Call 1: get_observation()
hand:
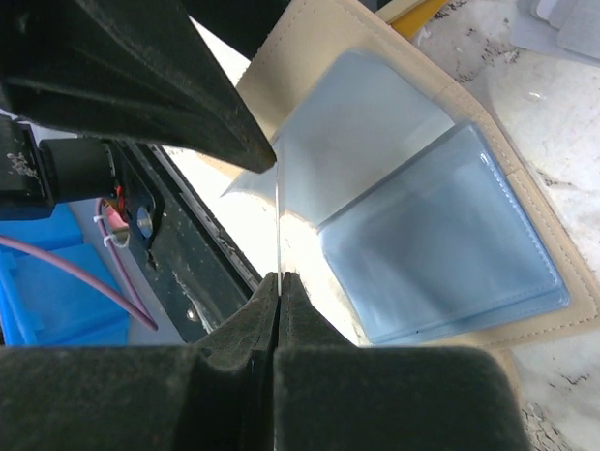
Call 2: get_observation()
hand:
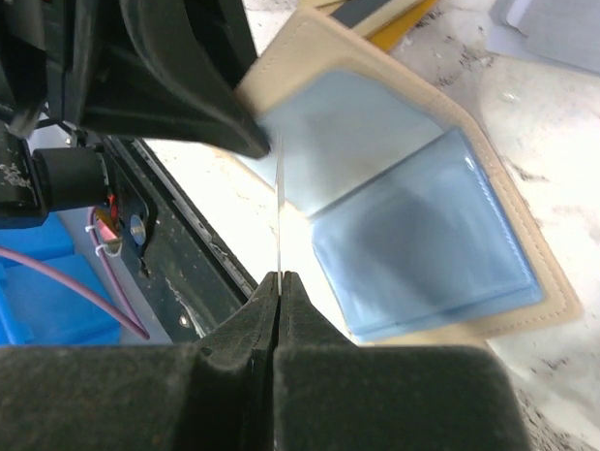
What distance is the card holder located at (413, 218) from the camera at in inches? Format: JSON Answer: {"result_in": 6.4}
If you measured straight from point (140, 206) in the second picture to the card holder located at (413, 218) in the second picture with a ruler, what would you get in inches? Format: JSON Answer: {"result_in": 11.1}
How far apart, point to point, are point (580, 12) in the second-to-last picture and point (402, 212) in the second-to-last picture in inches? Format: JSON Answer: {"result_in": 3.4}
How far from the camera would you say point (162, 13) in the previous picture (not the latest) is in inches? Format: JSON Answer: {"result_in": 3.1}
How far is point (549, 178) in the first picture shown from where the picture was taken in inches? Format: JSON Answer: {"result_in": 5.1}
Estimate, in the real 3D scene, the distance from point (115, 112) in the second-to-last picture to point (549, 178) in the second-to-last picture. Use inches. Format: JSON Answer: {"result_in": 5.7}
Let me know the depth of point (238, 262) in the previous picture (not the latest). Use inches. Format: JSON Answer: {"result_in": 11.3}
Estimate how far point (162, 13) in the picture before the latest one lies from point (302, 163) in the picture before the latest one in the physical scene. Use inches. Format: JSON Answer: {"result_in": 3.7}
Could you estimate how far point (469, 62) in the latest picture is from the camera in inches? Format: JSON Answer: {"result_in": 5.7}
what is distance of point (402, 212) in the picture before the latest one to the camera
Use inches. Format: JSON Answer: {"result_in": 6.4}
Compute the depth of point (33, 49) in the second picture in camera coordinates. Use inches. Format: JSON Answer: {"result_in": 4.8}
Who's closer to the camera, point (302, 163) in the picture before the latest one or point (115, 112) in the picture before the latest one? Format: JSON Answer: {"result": "point (115, 112) in the picture before the latest one"}
